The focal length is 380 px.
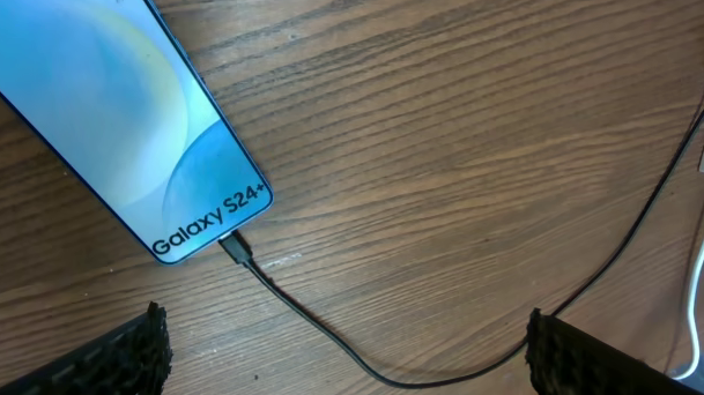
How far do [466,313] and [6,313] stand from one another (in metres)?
0.32

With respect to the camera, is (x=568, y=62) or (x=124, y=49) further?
(x=568, y=62)

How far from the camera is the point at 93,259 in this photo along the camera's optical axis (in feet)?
0.66

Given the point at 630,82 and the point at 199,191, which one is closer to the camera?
the point at 199,191

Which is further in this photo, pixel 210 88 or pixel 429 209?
pixel 429 209

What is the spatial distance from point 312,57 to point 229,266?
13.5 cm

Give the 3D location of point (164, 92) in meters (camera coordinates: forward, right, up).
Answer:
(0.178, -0.090, 0.050)

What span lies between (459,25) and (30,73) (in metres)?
0.22

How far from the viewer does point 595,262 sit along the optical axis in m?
0.39

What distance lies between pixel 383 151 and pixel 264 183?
0.262 feet

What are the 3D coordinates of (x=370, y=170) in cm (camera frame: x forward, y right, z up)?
(24.6, 1.2, 1.8)

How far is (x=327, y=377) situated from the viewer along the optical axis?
30.0 centimetres

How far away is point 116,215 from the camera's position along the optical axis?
0.625 feet

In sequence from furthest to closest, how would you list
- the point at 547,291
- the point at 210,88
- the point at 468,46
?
the point at 547,291 > the point at 468,46 > the point at 210,88

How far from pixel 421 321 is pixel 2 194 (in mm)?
287

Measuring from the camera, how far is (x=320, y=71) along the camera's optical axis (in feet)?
0.69

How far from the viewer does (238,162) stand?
20.3 cm

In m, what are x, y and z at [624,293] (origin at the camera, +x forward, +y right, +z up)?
(0.430, 0.314, -0.111)

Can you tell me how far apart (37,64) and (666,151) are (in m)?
0.48

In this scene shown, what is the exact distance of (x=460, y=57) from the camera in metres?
0.24

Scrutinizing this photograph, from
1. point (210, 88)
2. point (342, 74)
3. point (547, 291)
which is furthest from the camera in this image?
point (547, 291)

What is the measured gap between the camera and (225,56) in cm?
19.1

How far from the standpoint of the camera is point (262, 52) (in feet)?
0.65
